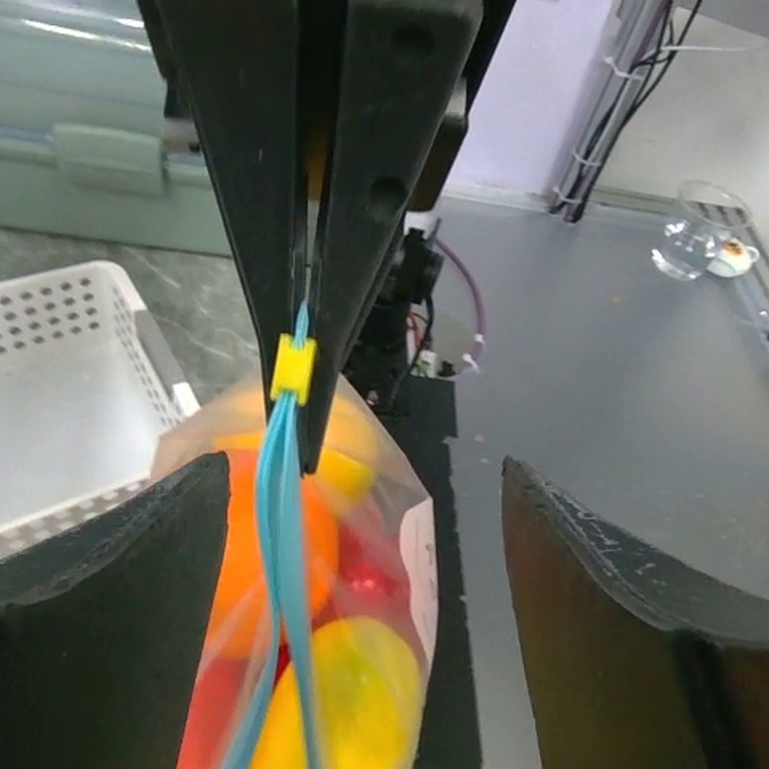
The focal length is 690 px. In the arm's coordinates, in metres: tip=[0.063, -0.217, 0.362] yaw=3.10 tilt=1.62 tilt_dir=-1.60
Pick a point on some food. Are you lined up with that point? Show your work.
Food: at (367, 676)
Where the gripper would land if it went straight down: (319, 646)
Gap right in the image ≈ 0.016 m
Gap up in the image ≈ -0.006 m
Image right, in the arm's axes = (cos(yaw), sin(yaw)) = (cos(3.10), sin(3.10)) = (-0.999, 0.042)
Image up, in the arm's axes = (-sin(yaw), cos(yaw)) = (-0.042, -0.999)
Move = gap right × image right + gap up × image up = 0.016 × (-0.999, 0.042) + (-0.006) × (-0.042, -0.999) = (-0.016, 0.007) m
Target = tip + move = (0.063, -0.217) + (-0.016, 0.007) = (0.047, -0.210) m
Length of the move = √((-0.016)² + 0.007²) = 0.017 m
Lined up (within 0.02 m)? 0.017 < 0.02, so yes
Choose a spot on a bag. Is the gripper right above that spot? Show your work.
Bag: at (362, 497)
Where the gripper would land if it went straight down: (319, 646)
Gap right in the image ≈ 0.012 m
Gap up in the image ≈ 0.058 m
Image right, in the arm's axes = (cos(yaw), sin(yaw)) = (cos(3.10), sin(3.10)) = (-0.999, 0.042)
Image up, in the arm's axes = (-sin(yaw), cos(yaw)) = (-0.042, -0.999)
Move = gap right × image right + gap up × image up = 0.012 × (-0.999, 0.042) + 0.058 × (-0.042, -0.999) = (-0.014, -0.057) m
Target = tip + move = (0.063, -0.217) + (-0.014, -0.057) = (0.049, -0.274) m
Length of the move = √((-0.014)² + (-0.057)²) = 0.059 m
Lined up (within 0.02 m)? 0.059 ≥ 0.02, so no
